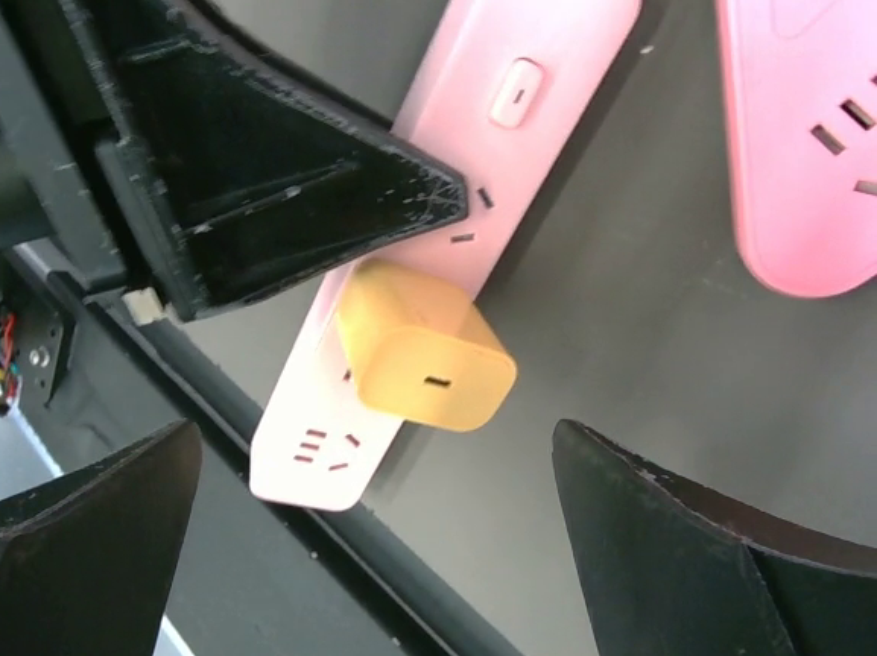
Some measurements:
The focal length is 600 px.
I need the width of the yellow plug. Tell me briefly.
I'd put it at 2 in.

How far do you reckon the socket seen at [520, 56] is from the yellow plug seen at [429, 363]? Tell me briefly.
approx 3 in

